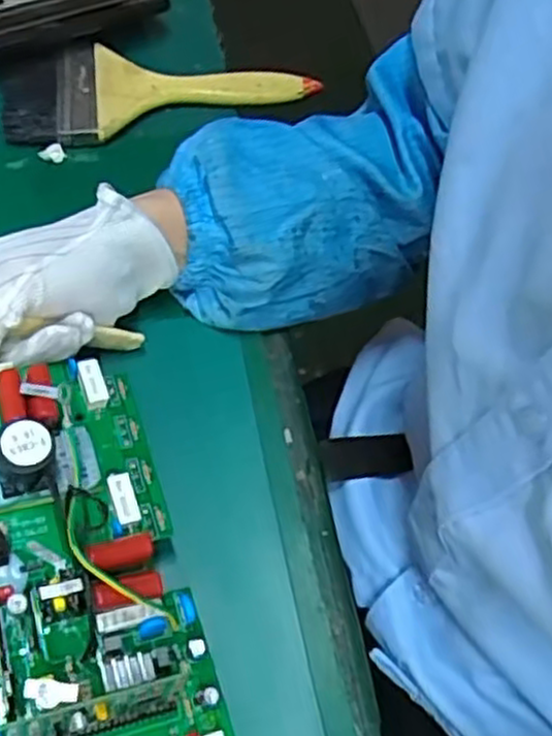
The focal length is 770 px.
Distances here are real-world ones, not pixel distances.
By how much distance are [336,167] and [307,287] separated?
0.064 metres

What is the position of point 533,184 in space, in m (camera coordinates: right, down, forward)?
(0.086, -0.063, 0.274)

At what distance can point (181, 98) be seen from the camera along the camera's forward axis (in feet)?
1.673

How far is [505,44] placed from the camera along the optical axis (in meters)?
0.280

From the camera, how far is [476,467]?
11.79 inches

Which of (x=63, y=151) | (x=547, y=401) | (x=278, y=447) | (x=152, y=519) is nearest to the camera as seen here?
(x=547, y=401)

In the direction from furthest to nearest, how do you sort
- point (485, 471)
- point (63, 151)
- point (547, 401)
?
point (63, 151) > point (485, 471) > point (547, 401)

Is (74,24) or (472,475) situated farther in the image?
(74,24)

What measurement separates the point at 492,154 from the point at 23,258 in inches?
7.80

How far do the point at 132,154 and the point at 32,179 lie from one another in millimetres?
69

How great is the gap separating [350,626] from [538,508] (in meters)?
0.122

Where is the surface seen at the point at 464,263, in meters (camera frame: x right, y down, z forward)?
(0.069, -0.040, 0.300)

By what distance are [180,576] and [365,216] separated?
0.206 meters

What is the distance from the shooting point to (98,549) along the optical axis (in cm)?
30.1

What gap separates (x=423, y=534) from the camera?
0.358m

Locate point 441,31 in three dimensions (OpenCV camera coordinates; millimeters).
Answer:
(77, -161, 375)

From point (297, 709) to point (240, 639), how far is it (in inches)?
1.43

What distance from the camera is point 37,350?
347 mm

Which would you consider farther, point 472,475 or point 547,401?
point 472,475

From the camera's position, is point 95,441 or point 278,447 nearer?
point 95,441

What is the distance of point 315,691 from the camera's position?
1.120ft

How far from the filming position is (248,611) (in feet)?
1.158

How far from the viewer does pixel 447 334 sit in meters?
0.310
